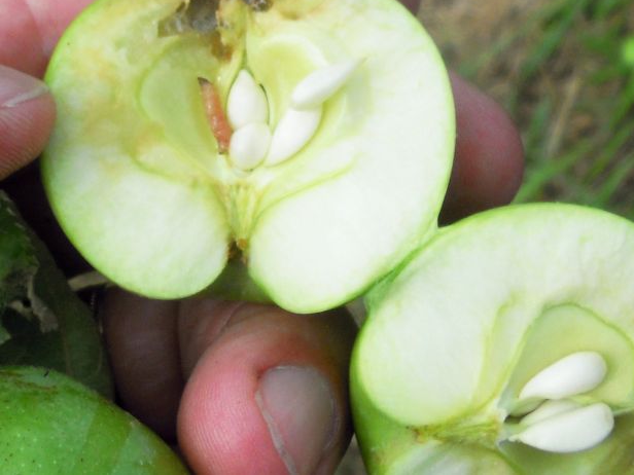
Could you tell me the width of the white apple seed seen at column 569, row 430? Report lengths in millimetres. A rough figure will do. 4
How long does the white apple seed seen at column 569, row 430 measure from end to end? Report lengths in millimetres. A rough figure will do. 11
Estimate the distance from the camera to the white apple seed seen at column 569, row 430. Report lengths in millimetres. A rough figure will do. 149
